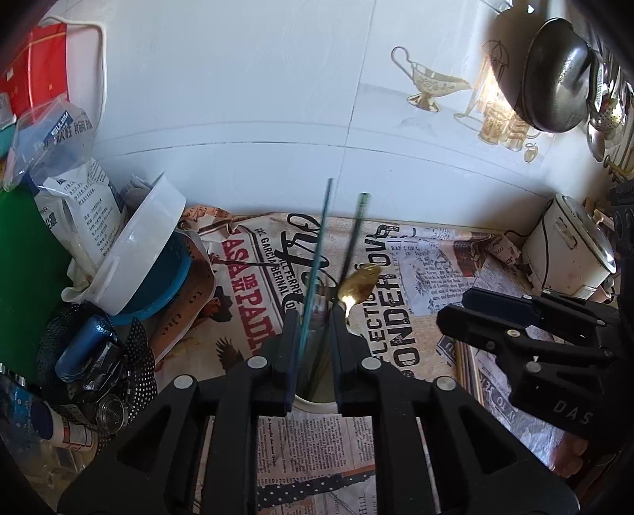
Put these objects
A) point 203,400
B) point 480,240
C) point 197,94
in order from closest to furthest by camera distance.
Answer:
point 203,400 → point 197,94 → point 480,240

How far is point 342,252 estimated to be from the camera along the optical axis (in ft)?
1.367

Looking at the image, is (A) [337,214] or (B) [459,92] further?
(A) [337,214]

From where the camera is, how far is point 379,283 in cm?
38.4

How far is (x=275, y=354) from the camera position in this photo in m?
0.087

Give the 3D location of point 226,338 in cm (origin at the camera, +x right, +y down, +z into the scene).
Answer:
(-12.0, 10.8, 29.0)

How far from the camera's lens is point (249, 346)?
289mm

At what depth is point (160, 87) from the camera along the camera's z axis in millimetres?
204

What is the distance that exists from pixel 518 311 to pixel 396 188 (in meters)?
0.299

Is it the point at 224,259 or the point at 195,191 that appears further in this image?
the point at 224,259

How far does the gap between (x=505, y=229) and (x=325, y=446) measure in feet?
1.967

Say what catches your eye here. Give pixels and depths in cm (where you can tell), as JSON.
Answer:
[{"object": "spoon", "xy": [359, 283], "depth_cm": 20.2}, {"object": "white appliance", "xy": [567, 250]}, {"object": "cup", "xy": [313, 398], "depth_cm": 17.8}, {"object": "blue bowl", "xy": [165, 280], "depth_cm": 27.0}]

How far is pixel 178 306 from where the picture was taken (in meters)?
0.281

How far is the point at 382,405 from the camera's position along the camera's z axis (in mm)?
59

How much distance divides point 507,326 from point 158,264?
0.360 metres

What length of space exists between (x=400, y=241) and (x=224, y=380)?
1.406ft

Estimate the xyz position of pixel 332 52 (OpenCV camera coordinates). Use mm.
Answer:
(17, -237, 211)

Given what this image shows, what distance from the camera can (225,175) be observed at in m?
0.323
